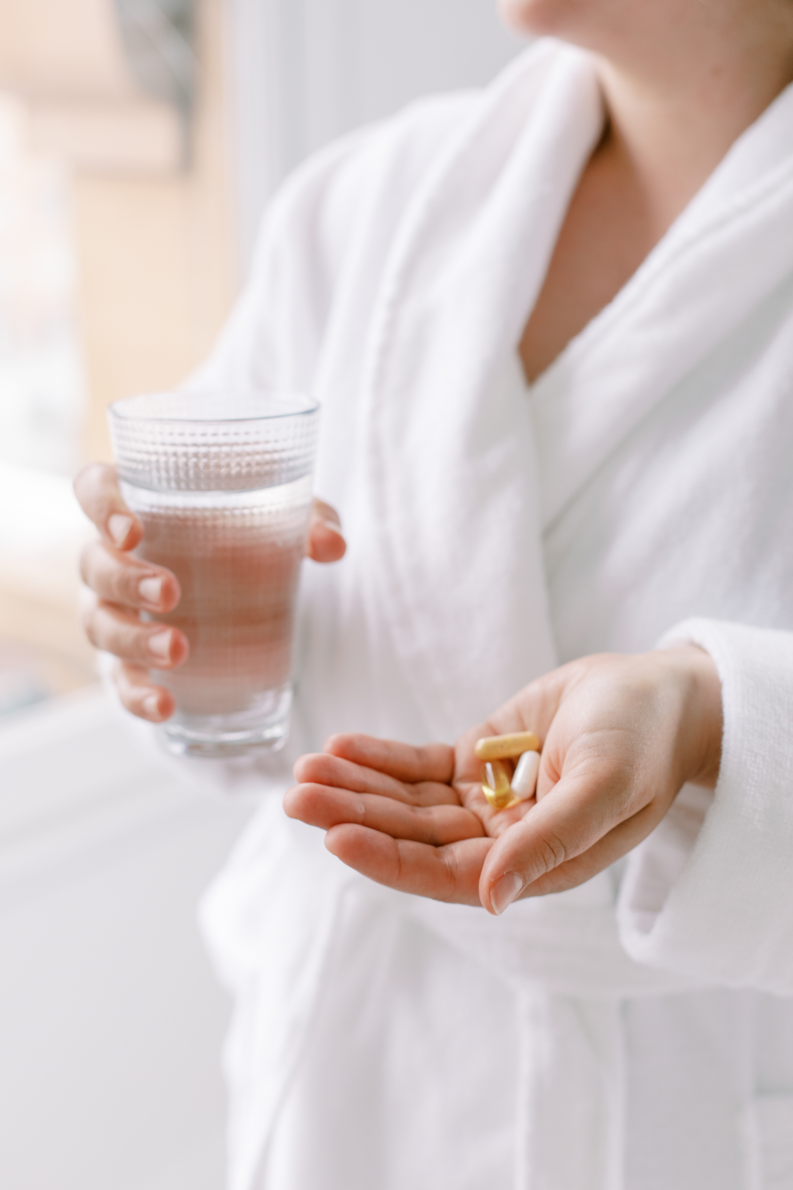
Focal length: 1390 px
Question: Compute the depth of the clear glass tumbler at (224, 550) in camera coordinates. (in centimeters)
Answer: 52.8 cm.

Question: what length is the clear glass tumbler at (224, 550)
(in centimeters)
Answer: 13.8 cm.

